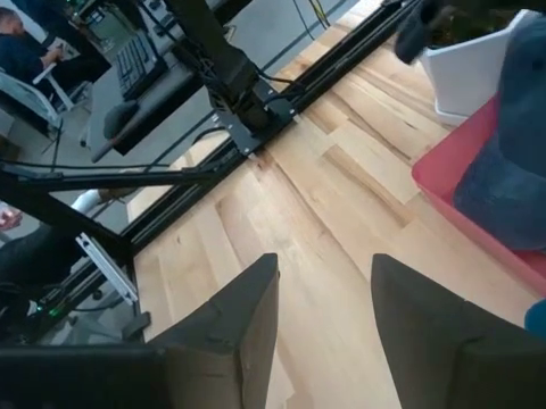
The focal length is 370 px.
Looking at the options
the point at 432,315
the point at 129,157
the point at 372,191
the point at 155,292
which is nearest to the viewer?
the point at 432,315

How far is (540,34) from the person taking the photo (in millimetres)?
314

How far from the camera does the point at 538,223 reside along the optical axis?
12.40 inches

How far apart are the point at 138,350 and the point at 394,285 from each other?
0.06 metres

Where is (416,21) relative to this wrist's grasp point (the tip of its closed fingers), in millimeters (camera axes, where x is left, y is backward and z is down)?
(-91, -162, -157)

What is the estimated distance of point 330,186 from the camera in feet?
1.78

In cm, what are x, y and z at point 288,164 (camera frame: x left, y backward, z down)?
(-2.7, -62.9, -6.8)

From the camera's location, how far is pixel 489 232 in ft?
1.14

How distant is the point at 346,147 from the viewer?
1.878 feet

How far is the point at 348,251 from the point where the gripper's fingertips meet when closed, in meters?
0.37

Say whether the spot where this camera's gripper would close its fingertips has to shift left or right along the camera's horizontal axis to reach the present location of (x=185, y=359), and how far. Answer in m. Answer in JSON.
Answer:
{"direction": "left", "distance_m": 0.025}

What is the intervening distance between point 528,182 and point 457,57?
0.14 m

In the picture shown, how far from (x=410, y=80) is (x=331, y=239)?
292mm

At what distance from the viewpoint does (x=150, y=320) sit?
1.990 ft

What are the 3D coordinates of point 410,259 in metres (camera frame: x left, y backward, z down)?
(-0.156, -0.411, 0.063)

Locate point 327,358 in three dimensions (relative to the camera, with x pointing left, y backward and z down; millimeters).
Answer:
(-60, -403, 170)

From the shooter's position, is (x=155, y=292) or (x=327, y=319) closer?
(x=327, y=319)

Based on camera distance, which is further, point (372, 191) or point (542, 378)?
point (372, 191)

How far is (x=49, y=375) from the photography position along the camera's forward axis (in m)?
0.04

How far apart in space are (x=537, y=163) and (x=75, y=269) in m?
0.84

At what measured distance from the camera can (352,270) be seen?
0.45 m

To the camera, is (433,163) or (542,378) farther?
(433,163)

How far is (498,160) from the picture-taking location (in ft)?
1.14

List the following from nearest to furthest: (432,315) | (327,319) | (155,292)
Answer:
(432,315) → (327,319) → (155,292)

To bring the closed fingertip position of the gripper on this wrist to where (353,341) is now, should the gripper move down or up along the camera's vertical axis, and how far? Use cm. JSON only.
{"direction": "down", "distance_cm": 13.0}

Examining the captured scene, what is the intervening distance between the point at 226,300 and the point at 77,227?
678 millimetres

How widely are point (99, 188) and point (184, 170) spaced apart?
0.478ft
